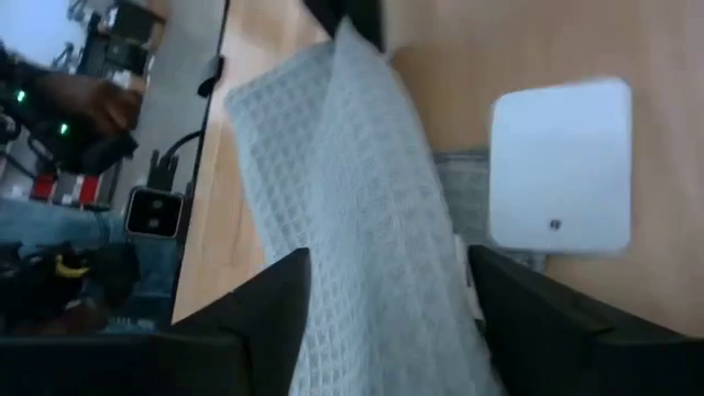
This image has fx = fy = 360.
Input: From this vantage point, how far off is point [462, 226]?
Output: From the viewpoint of this photo, point [462, 226] is 12.4 cm away.
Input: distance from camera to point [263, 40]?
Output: In camera coordinates, point [263, 40] has a depth of 29.3 cm.
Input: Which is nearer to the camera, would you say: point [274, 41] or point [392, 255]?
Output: Depth-wise, of point [274, 41] and point [392, 255], the nearer is point [392, 255].
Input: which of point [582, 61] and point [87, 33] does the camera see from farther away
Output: Between point [582, 61] and point [87, 33], the object deeper in the scene is point [87, 33].
